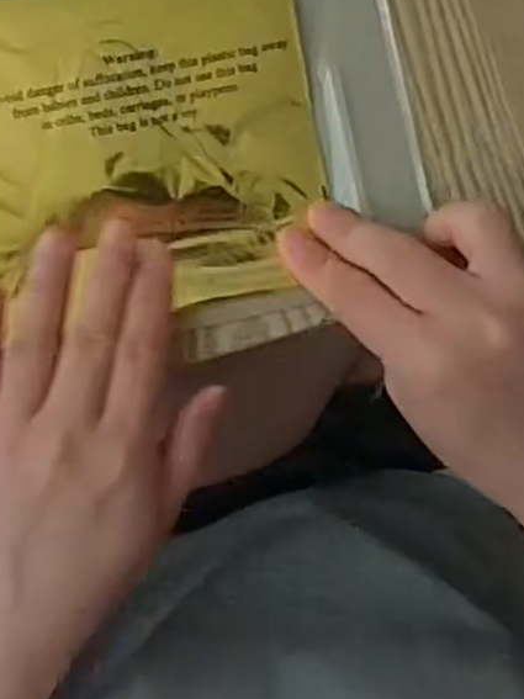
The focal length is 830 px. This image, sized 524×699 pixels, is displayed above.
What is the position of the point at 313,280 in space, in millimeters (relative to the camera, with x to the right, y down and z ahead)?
(18, -25, 296)

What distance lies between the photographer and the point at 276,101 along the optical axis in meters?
0.300

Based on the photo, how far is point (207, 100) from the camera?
29.5cm

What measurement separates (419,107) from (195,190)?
9.2cm

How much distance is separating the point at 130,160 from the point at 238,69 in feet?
0.172

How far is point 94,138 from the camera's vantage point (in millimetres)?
292

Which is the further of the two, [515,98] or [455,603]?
[455,603]

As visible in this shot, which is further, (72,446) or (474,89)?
(474,89)

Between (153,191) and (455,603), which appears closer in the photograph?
(153,191)

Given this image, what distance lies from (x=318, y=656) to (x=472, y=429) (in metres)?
0.116

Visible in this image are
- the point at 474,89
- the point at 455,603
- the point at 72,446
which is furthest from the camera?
the point at 455,603

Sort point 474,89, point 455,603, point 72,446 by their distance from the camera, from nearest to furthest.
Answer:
point 72,446 → point 474,89 → point 455,603

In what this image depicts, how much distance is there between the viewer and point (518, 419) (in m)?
0.279

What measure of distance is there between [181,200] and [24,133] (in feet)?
0.202

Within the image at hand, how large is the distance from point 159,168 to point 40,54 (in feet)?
0.195

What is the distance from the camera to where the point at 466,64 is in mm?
311

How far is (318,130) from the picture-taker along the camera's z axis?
11.94 inches

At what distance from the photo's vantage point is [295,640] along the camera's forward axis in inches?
13.75

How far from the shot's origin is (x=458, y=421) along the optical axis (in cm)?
27.6

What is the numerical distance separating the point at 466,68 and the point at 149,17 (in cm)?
12.3

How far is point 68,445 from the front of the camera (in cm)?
28.0

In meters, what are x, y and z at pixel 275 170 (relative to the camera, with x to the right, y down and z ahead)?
(0.005, -0.067, 0.303)

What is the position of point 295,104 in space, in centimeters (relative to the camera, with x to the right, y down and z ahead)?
(1.2, -9.2, 30.1)
